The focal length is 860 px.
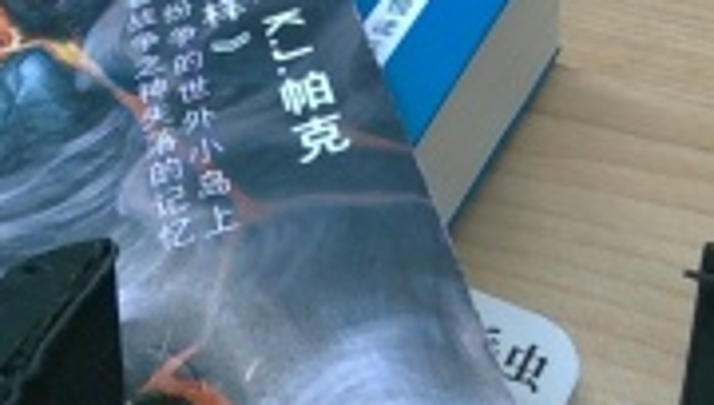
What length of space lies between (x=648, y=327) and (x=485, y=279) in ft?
0.10

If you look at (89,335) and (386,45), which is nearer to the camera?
(89,335)

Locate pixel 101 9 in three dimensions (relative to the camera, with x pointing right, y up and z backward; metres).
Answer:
(-0.045, 0.033, -0.151)

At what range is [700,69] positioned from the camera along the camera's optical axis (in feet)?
0.61

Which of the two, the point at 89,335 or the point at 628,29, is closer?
the point at 89,335

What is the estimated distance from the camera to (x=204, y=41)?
14.1 centimetres

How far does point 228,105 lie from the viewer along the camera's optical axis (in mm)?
132

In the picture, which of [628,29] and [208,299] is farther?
[628,29]

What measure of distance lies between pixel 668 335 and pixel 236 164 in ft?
0.27

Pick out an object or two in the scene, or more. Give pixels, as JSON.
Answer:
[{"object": "small white label", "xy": [525, 363]}]

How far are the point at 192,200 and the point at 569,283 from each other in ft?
0.25

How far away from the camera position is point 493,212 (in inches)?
6.89

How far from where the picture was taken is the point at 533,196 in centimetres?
17.5

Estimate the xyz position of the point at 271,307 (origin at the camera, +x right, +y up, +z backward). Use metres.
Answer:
(-0.011, -0.013, -0.109)

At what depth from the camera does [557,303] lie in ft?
0.53

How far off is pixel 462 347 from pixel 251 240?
3.2 centimetres

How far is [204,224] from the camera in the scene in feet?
0.39

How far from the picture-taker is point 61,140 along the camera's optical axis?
0.13 m
